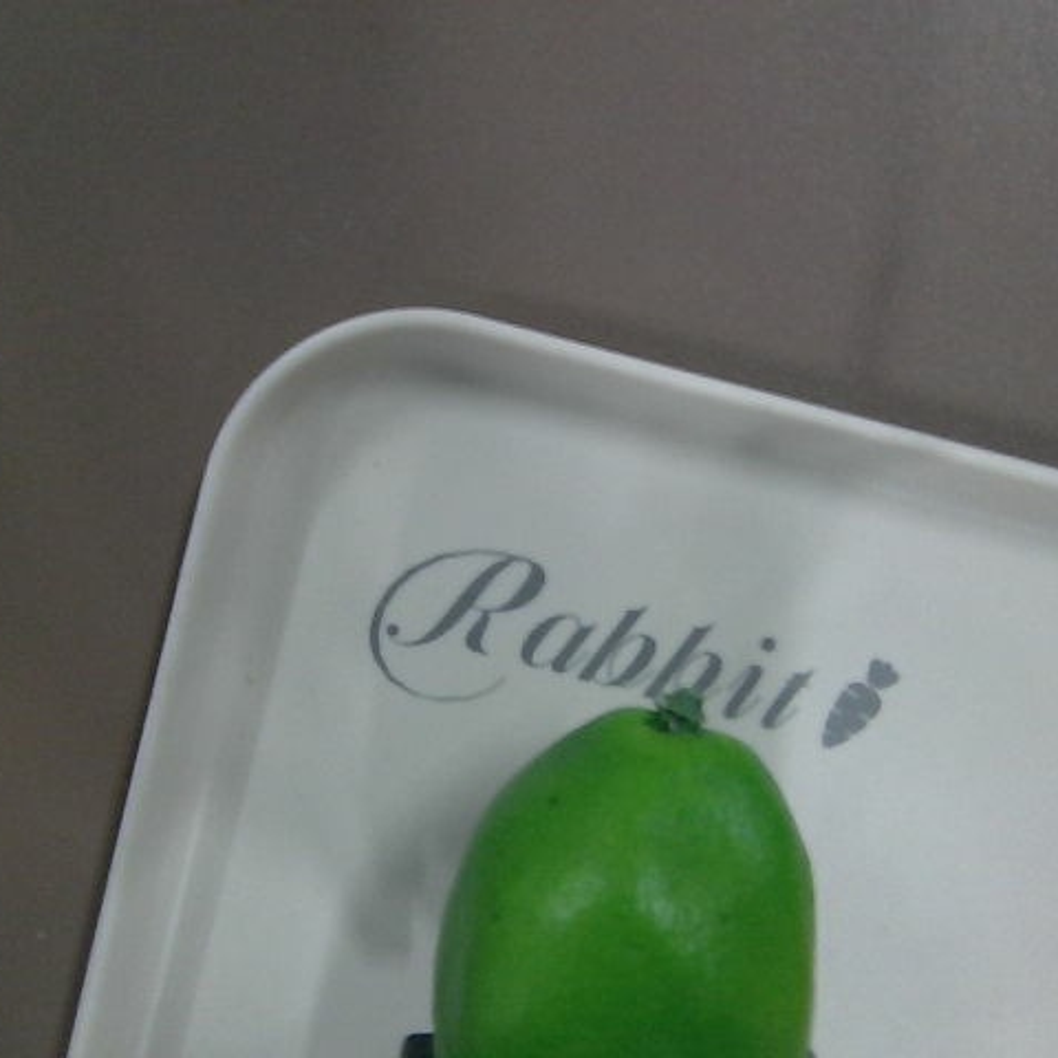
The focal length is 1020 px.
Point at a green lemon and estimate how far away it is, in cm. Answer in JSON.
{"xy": [631, 913], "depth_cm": 13.0}
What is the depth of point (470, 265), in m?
0.17
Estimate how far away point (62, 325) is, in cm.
17.3
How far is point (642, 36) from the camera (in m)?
0.17
